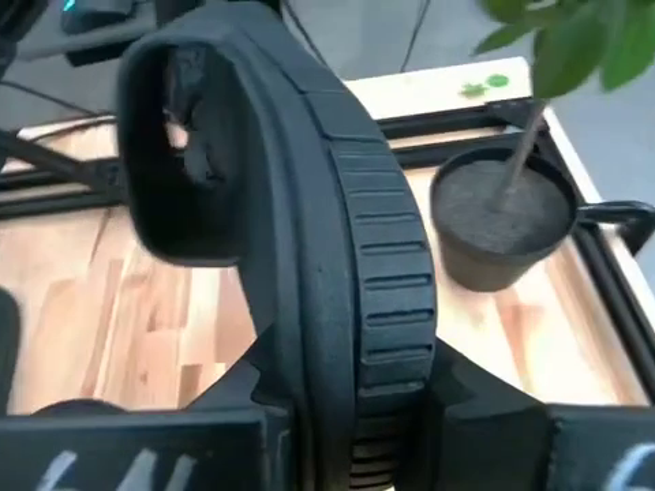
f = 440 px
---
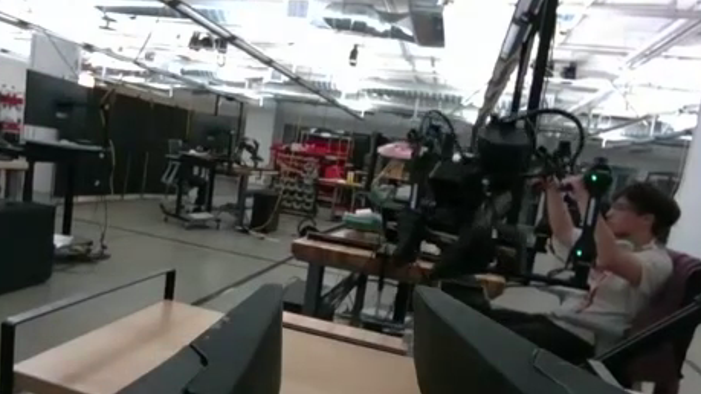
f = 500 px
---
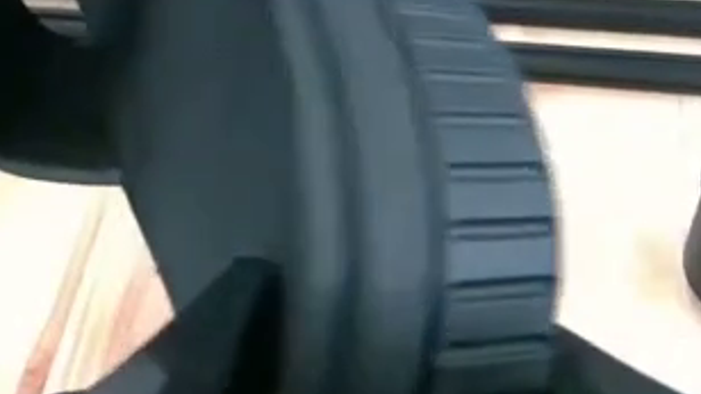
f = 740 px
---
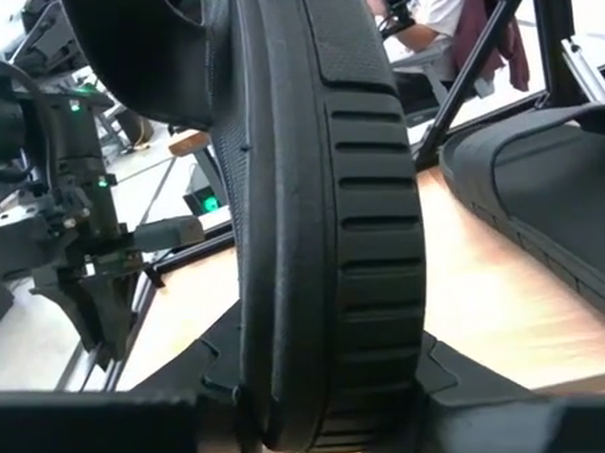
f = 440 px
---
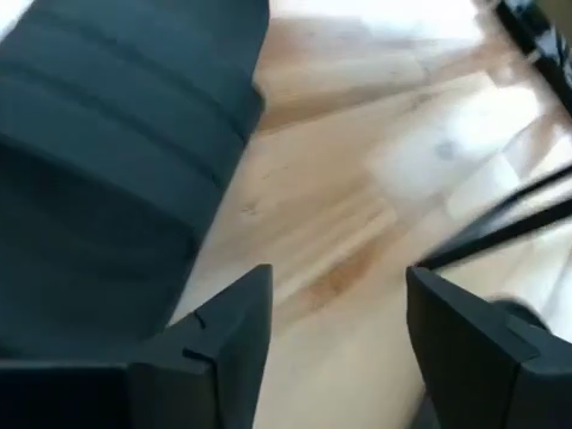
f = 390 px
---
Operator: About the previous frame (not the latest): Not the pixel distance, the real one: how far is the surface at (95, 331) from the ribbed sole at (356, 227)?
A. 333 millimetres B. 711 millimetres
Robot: A
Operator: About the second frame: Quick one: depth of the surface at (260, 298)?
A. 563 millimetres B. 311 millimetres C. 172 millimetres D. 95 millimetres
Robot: D
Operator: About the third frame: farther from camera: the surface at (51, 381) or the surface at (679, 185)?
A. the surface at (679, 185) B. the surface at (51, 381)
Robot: A
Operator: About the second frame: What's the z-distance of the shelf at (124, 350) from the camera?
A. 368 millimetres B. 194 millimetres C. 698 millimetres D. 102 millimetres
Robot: A
